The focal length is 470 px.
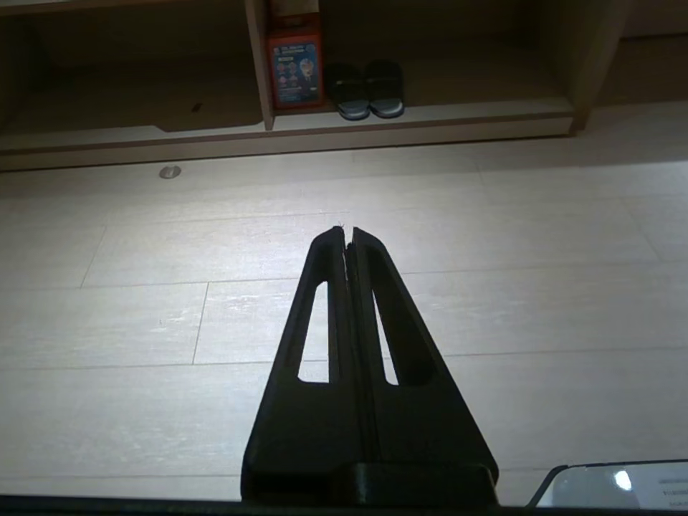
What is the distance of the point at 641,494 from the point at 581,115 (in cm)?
103.0

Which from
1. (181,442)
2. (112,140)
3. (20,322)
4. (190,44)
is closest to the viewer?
(181,442)

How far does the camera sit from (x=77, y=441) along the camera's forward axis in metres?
0.731

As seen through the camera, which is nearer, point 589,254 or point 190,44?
point 589,254

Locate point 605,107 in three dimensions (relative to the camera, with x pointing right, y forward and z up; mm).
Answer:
(724, 1359, 421)

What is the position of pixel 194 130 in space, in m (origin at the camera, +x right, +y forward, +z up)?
(-0.402, 1.224, 0.344)

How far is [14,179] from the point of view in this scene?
1.213 m

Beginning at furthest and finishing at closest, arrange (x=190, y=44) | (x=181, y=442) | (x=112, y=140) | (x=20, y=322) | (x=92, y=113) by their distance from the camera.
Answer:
(x=190, y=44) > (x=92, y=113) > (x=112, y=140) > (x=20, y=322) > (x=181, y=442)

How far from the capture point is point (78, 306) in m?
0.918

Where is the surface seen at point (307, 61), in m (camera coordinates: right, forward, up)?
(-0.094, 1.190, 0.503)

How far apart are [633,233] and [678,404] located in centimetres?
39.3

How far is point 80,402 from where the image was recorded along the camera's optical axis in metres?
0.777

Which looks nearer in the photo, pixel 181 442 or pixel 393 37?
pixel 181 442

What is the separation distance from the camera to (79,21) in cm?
142.2

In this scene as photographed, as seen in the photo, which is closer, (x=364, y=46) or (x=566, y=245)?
(x=566, y=245)

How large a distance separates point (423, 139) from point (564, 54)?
1.406 feet

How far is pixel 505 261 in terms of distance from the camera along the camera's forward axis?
98.9 centimetres

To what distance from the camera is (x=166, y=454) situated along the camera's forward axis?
2.358 ft

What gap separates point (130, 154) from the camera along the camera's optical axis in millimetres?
1226

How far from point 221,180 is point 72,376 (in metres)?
0.592

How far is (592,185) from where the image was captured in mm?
1141

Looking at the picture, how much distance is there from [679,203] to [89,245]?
52.79 inches

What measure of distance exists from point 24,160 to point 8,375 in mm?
685
